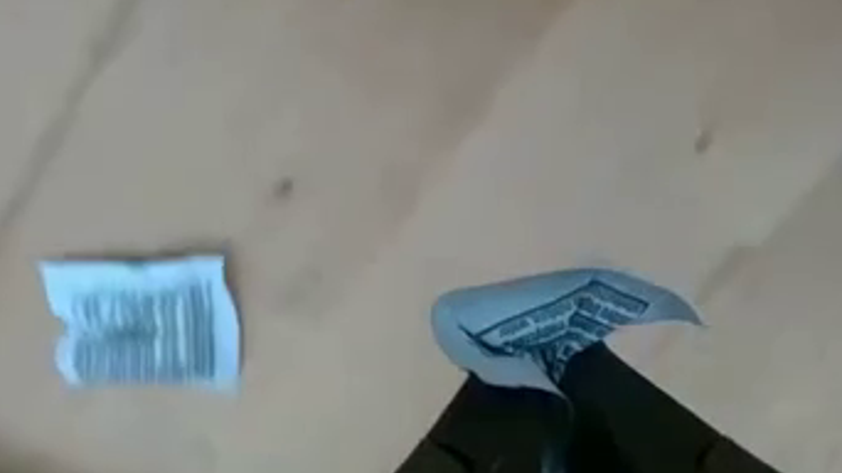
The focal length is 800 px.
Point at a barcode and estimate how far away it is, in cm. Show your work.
Location: (144, 331)
Endpoints: (75, 343), (213, 333)
Size in pixels = √((213 - 75)² + (343 - 333)²) = 138 px
Real size ≈ 3.9 cm
Distance from the camera = focal length · real size / size in pixels = 800 · 3.9 / 138 = 22.6 cm
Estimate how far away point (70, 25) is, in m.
0.197
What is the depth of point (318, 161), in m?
0.217
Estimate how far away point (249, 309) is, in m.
0.236
